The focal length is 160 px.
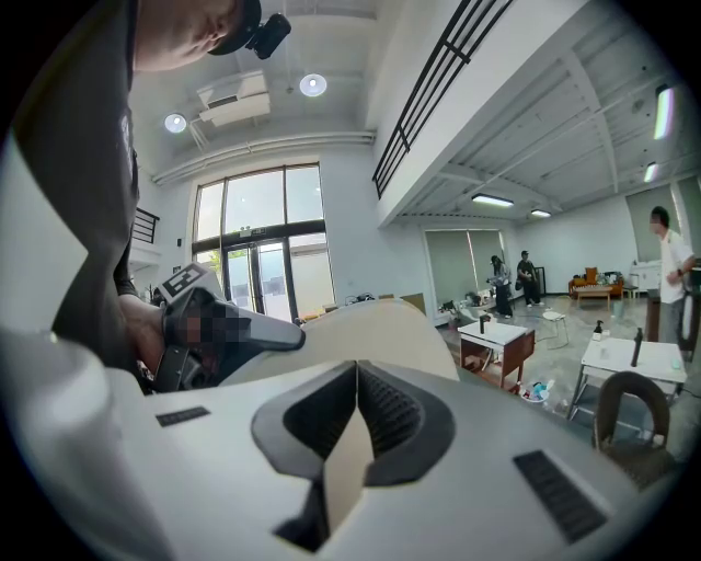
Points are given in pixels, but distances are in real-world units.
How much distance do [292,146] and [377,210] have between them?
2688 millimetres

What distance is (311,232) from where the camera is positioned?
3.58 metres

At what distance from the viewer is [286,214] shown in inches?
138.93

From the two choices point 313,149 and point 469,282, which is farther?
point 469,282

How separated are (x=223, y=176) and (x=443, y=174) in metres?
5.06

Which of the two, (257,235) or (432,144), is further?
(257,235)

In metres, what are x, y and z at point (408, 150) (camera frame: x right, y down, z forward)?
(0.807, -1.956, 2.103)

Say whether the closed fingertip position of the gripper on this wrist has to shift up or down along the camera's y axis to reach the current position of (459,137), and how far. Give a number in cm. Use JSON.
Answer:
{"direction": "up", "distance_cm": 136.8}

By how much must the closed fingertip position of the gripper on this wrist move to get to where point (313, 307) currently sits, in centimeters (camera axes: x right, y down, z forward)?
(-90.1, 58.5, 342.8)

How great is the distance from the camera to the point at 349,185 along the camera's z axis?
357.0 centimetres

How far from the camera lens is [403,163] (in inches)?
82.63

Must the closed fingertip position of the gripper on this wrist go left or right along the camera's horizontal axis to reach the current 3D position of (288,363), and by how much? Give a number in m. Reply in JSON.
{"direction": "left", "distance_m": 0.057}

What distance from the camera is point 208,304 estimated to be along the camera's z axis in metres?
0.14

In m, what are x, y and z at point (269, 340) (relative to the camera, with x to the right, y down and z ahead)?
(-0.080, 0.058, 0.139)

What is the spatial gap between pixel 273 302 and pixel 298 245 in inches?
54.77

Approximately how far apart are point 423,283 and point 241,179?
530.5 cm

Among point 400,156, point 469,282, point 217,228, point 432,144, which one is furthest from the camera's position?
point 469,282

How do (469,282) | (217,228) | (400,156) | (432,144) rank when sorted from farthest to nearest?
(469,282), (217,228), (400,156), (432,144)

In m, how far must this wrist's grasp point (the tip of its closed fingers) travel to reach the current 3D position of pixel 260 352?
0.10

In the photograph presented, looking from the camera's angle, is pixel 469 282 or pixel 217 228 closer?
pixel 217 228

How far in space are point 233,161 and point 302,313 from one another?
13.886 ft

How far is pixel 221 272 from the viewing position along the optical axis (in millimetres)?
3158

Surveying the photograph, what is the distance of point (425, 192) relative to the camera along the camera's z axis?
2.67m

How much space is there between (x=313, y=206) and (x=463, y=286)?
448.4cm

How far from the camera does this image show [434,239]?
4.02 m

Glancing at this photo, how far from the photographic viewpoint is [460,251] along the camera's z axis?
4194 millimetres

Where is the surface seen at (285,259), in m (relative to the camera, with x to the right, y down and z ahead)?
(-1.550, -0.425, 3.492)
